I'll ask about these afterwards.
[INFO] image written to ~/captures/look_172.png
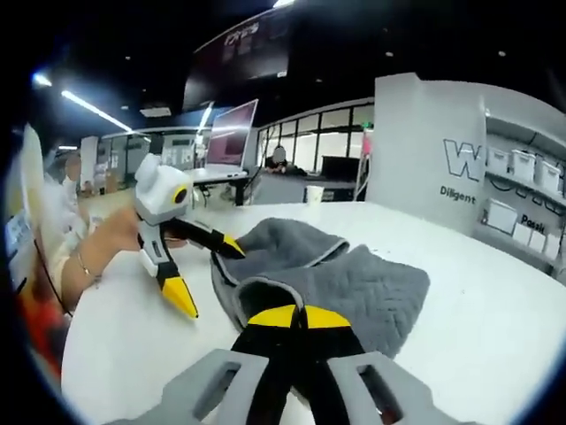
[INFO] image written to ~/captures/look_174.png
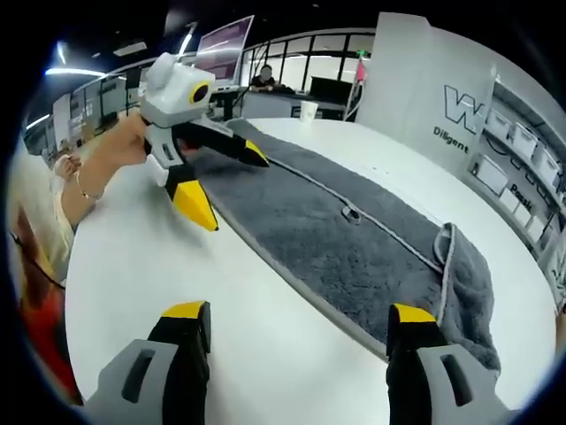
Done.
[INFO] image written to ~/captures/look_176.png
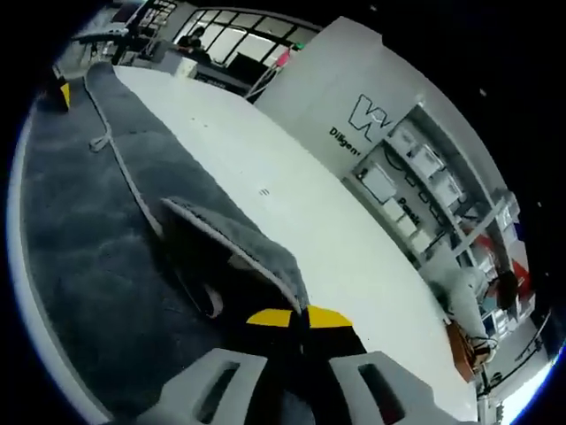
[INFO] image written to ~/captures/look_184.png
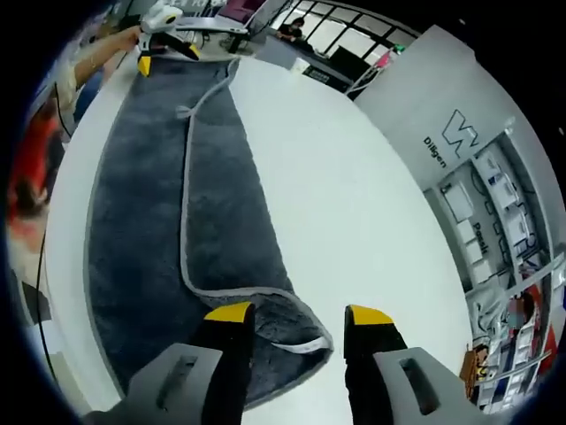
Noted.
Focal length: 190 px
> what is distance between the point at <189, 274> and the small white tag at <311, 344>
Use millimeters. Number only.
129
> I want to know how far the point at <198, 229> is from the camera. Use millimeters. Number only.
175
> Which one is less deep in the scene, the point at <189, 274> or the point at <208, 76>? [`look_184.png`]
point at <189, 274>
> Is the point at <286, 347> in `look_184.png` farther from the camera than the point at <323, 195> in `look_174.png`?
no
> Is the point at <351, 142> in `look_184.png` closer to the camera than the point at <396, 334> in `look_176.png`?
no
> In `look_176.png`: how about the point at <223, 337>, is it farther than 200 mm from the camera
no
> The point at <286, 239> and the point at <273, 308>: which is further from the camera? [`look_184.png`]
point at <286, 239>
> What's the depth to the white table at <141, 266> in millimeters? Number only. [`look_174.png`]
136
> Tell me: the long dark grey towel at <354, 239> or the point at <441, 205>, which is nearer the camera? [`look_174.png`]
long dark grey towel at <354, 239>
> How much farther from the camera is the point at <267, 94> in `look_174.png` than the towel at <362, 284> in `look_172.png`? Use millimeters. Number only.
1837
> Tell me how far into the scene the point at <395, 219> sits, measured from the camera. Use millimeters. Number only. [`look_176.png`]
1921
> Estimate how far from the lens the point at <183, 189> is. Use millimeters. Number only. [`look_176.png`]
168
